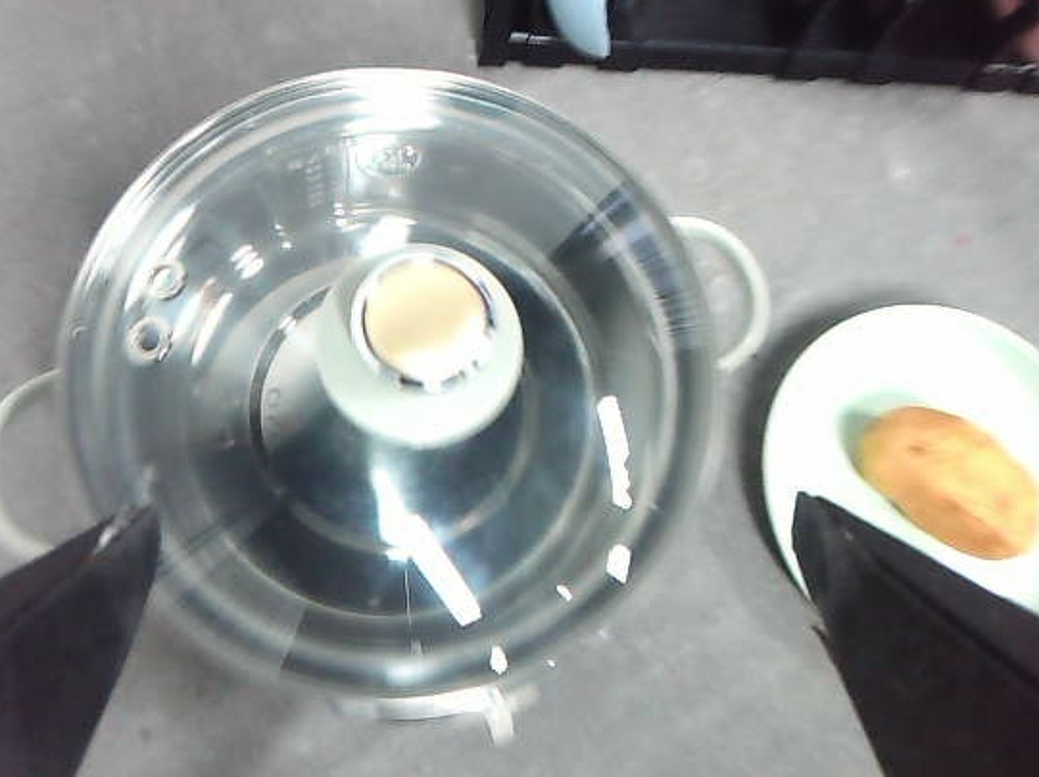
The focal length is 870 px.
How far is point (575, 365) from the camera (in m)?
0.44
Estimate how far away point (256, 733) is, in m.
0.41
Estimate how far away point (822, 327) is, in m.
0.51
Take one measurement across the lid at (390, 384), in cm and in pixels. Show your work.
Real size ≈ 23.7 cm
Opposite edges: (162, 156), (607, 601)
Size in pixels = √((607 - 162)² + (601 - 156)²) = 629 px
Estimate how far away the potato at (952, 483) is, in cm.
44.3
